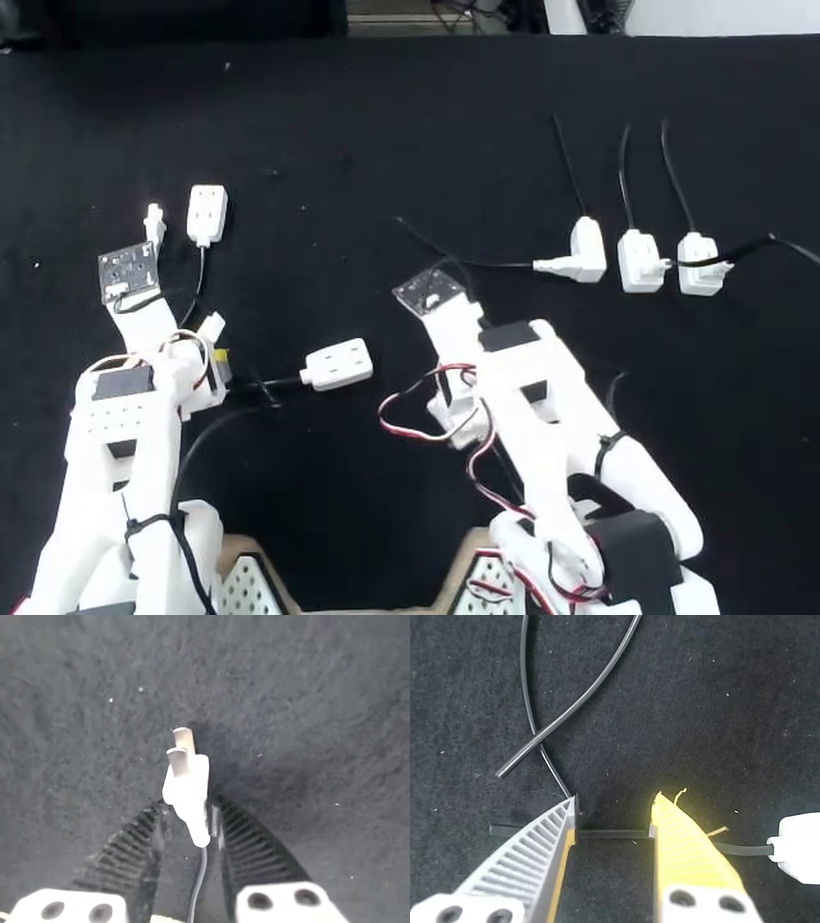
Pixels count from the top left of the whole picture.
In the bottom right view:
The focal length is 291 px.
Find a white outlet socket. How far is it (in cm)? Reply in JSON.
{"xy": [801, 849], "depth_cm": 13.7}
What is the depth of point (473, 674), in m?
0.136
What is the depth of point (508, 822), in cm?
14.1
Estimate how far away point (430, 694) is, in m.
0.136
